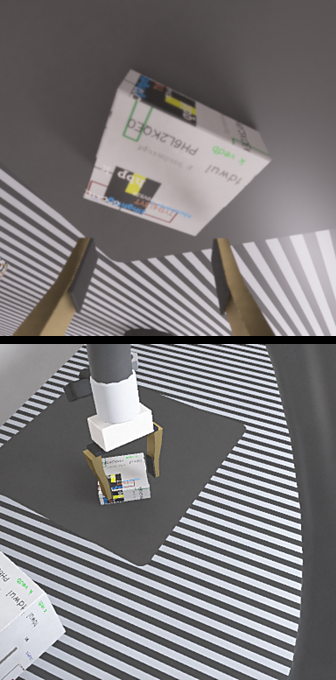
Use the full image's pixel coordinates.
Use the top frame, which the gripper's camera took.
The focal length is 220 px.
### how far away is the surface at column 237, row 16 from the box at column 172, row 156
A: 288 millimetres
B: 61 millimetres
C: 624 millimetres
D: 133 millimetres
B: 61 millimetres

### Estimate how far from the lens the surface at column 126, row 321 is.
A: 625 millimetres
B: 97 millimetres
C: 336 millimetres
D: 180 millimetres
C: 336 millimetres

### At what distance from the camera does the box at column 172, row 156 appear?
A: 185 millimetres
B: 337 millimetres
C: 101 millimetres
C: 101 millimetres

